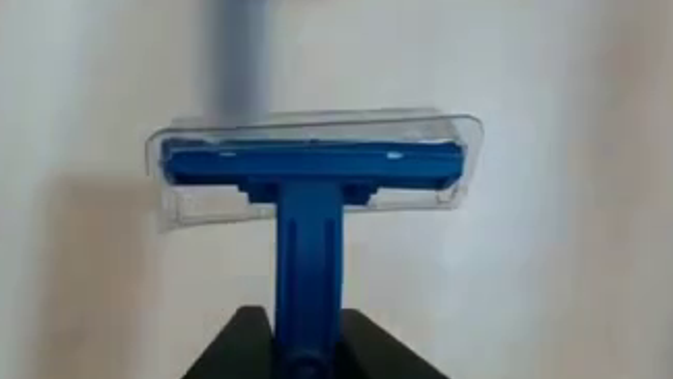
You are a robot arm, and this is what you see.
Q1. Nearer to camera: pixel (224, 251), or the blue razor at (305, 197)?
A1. The blue razor at (305, 197).

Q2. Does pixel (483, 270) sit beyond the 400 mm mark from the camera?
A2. No.

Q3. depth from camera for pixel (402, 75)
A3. Approximately 23.6 cm.

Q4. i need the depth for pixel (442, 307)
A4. Approximately 23.5 cm.

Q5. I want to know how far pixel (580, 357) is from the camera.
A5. Approximately 24.1 cm.

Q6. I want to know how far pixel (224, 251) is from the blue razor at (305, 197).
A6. Approximately 14.3 cm.

